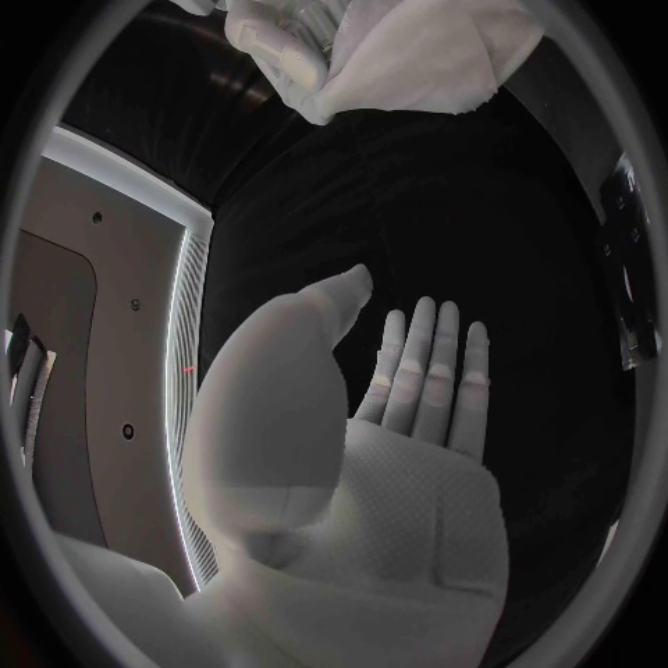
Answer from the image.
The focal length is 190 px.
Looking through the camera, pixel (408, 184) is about 503 mm away.
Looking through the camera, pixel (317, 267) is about 637 mm away.
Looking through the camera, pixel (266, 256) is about 785 mm away.
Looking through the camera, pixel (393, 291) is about 505 mm away.
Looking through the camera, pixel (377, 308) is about 523 mm away.
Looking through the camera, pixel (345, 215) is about 604 mm away.
